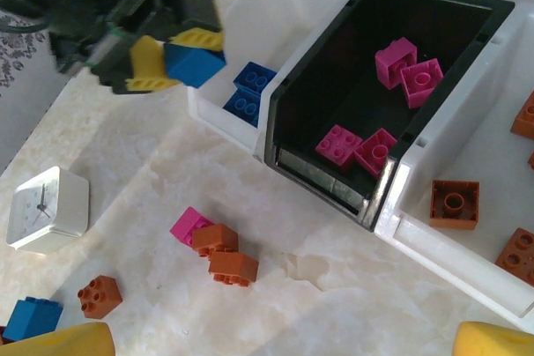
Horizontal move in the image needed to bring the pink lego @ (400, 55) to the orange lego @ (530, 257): right.
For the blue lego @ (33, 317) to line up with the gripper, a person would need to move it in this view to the right.
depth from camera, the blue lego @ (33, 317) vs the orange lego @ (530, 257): farther
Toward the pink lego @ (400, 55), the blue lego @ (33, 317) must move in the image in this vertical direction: up.
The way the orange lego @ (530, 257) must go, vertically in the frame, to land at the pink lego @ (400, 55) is up.
